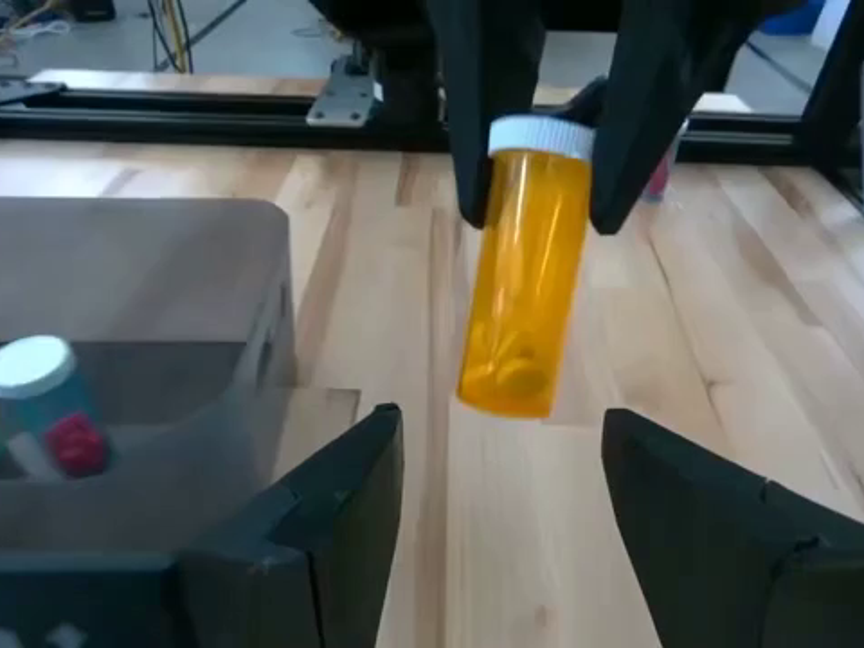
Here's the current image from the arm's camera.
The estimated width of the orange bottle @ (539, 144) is 2.1 cm.
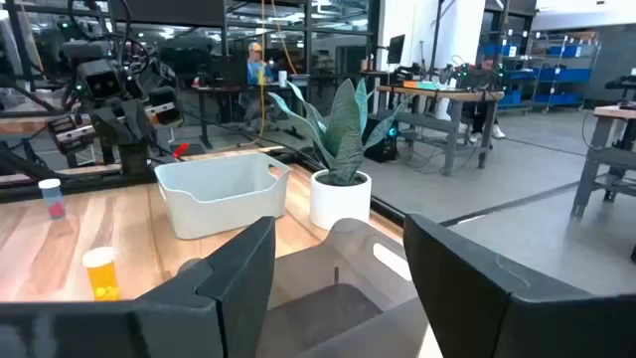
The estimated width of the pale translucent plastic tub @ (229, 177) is 18.0 cm.
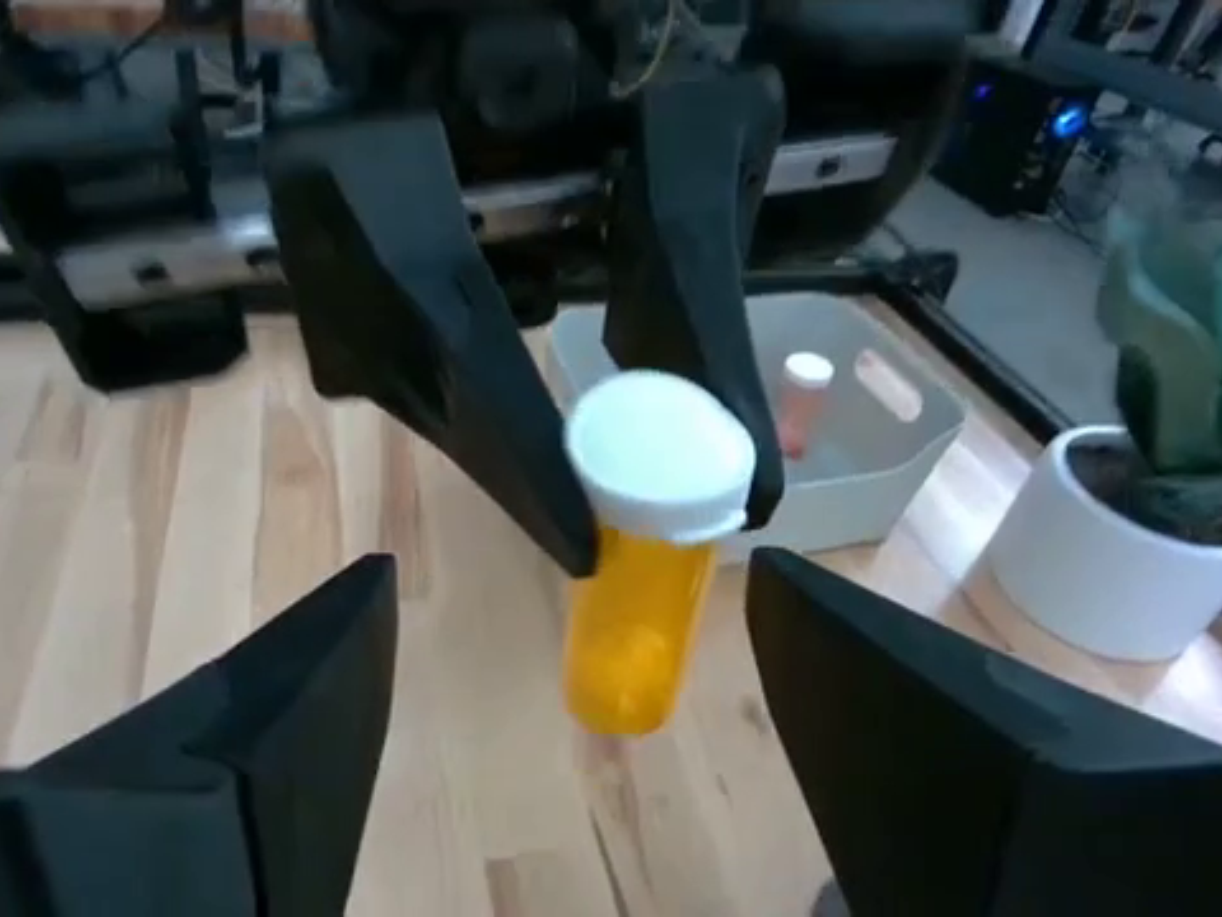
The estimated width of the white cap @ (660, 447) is 2.5 cm.
